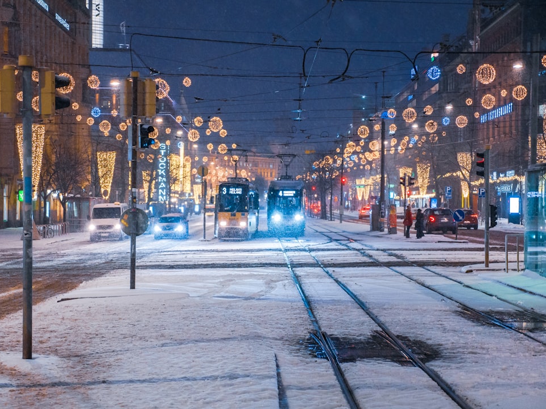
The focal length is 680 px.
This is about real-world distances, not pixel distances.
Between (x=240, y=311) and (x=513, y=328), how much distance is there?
4683mm

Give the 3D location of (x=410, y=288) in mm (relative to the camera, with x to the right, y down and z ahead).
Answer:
(3250, 1978, 16091)

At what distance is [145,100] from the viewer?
14.4m

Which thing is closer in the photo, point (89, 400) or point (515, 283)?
point (89, 400)

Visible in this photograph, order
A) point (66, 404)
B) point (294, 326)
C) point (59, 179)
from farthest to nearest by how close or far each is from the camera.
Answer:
point (59, 179)
point (294, 326)
point (66, 404)

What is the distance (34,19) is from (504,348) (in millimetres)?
58819

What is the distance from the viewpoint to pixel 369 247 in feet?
103

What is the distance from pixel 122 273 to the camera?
791 inches

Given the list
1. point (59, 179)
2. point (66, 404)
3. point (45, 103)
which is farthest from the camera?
point (59, 179)

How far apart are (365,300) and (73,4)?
221 feet

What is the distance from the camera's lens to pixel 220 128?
42261 mm

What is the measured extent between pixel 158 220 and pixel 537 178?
96.2ft

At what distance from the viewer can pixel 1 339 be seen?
389 inches

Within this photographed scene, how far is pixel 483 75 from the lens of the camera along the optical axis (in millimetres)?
31048

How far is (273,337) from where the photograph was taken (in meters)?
9.94

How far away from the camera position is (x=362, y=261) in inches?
948

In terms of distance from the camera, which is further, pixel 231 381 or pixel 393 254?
pixel 393 254

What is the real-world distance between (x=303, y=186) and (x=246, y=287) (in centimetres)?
2797

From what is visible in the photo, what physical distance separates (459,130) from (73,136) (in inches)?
1706

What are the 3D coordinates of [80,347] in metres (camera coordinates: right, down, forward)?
(-2.60, 1.94, 9.13)

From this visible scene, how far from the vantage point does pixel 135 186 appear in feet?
46.6

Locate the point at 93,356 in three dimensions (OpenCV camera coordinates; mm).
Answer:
(-2282, 1935, 8610)
